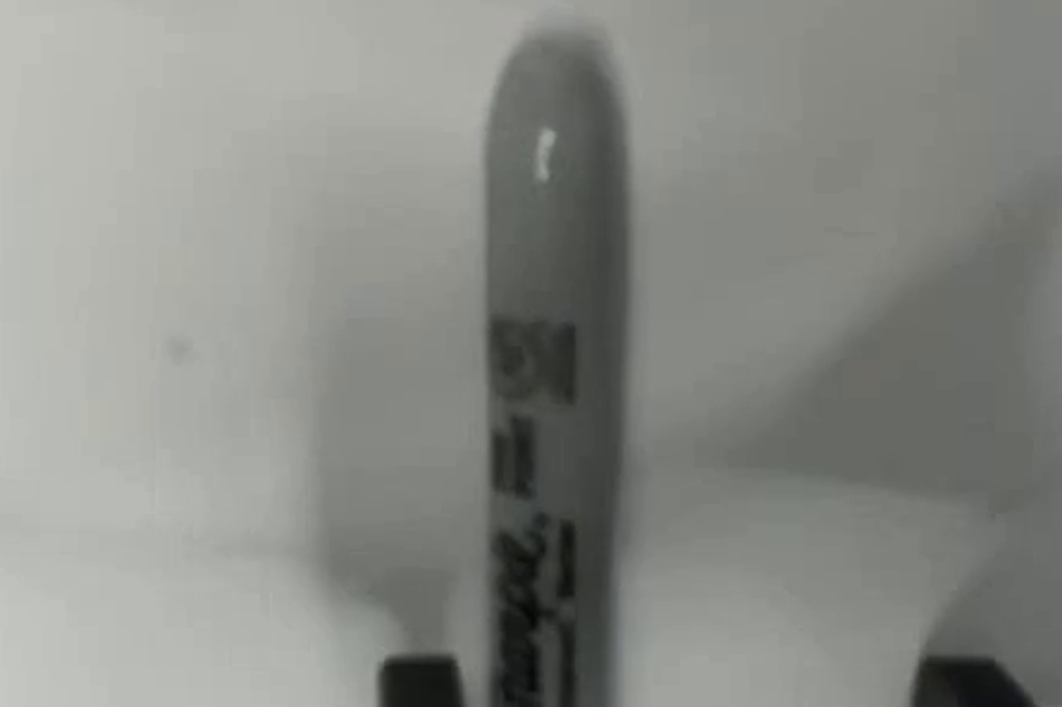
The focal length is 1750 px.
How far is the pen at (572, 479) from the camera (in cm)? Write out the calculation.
Physical size: about 1.2 cm
Edges: (488, 479), (621, 480)
Size in pixels = sqrt((621 - 488)^2 + (480 - 479)^2) = 133 px
Depth = focal length * physical size / size in pixels = 1750 * 1.2 / 133 = 15.8 cm
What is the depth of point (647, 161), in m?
0.146
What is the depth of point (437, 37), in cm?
14.5
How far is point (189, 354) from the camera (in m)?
0.163
